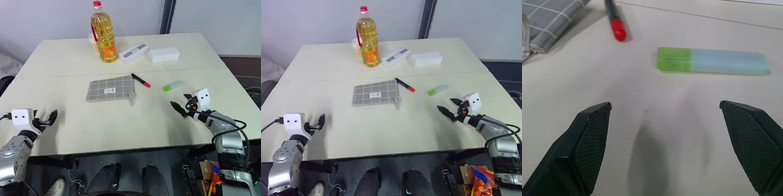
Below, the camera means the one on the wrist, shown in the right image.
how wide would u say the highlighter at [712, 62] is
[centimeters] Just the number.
2.5
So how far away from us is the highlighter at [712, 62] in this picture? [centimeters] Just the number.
16.2
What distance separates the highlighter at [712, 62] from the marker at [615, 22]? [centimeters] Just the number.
13.3
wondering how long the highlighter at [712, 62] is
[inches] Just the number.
4.7
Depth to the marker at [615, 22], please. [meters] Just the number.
0.209
